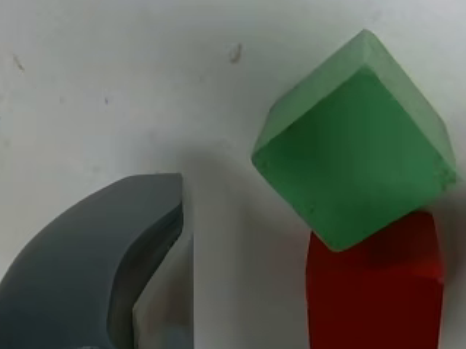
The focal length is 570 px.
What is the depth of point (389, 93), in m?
0.134
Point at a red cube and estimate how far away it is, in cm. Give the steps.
Position in the image: (374, 294)
Opposite edges: (306, 293), (441, 293)
Apparent size = 441 − 306 = 135 px
Actual size ≈ 3.8 cm
Distance = focal length × actual size ÷ apparent size = 570 × 3.8 ÷ 135 = 16.0 cm
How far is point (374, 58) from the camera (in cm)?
14.2
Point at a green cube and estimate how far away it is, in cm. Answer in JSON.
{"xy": [353, 146], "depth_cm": 14.3}
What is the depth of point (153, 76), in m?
0.185
